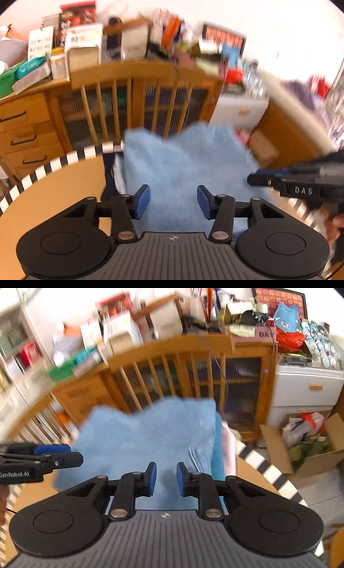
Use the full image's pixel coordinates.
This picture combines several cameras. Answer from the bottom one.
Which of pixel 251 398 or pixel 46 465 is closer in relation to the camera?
pixel 46 465

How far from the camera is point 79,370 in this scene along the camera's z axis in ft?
2.19

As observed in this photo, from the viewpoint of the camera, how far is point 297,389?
0.56 metres

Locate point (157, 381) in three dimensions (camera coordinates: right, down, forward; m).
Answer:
(-0.037, -0.188, 0.617)

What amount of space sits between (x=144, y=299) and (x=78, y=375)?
0.48 m

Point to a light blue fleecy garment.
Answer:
[139, 434]

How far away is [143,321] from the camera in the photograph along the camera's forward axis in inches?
22.64

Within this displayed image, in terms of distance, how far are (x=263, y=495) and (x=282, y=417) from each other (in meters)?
0.84

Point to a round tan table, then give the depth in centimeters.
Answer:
[254,471], 23.5 centimeters

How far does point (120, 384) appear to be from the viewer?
2.532 feet

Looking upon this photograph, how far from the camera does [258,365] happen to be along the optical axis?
0.54 m

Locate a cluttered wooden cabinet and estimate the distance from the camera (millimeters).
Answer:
(247, 378), 621 millimeters

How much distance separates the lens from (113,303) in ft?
1.78

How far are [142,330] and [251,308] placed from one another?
17.71 inches

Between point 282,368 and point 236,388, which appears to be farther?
point 236,388

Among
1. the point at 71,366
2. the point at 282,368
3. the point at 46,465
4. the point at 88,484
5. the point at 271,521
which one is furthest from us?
the point at 71,366

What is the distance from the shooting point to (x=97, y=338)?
0.67 meters

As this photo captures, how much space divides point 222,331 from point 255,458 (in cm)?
49.1

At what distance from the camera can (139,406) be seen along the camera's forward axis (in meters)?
0.67

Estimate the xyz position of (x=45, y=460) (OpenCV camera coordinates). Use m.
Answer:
(-0.114, 0.030, 0.116)
